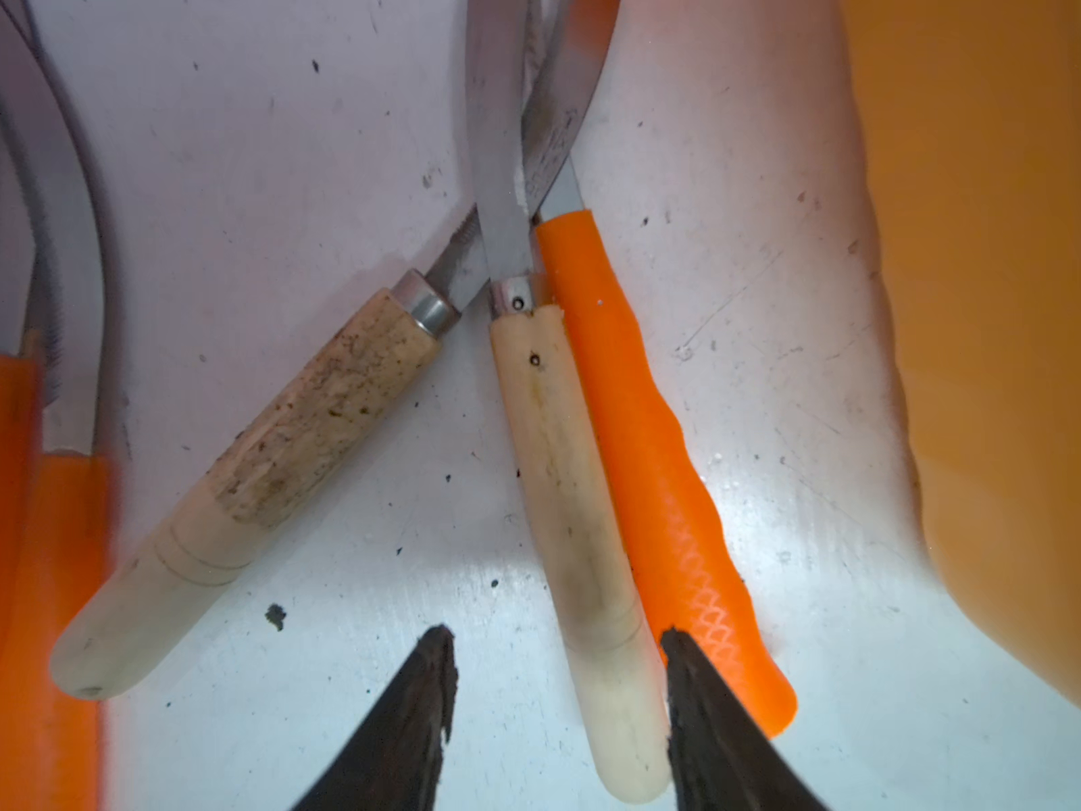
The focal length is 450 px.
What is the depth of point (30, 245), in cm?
12.3
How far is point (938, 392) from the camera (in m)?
0.11
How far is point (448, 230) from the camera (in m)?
0.13
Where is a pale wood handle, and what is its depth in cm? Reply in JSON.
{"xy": [574, 526], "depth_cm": 11.4}
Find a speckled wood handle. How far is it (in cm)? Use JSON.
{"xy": [293, 436], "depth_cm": 11.4}
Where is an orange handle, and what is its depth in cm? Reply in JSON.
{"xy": [644, 457], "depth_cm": 12.4}
